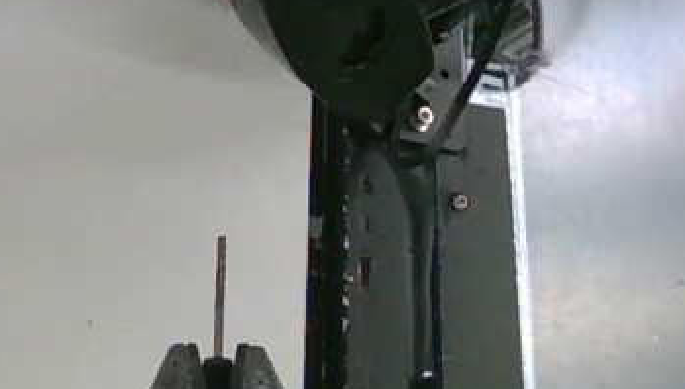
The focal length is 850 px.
<question>need distance the surface at <581, 346> to the surface at <574, 187></question>
<answer>About 0.105 metres.</answer>
<question>Distance between the surface at <340, 281> and the surface at <401, 211> please</question>
<answer>About 0.061 metres.</answer>
<question>Find the distance between the surface at <611, 99> and the surface at <589, 81>.</question>
<answer>About 0.021 metres.</answer>
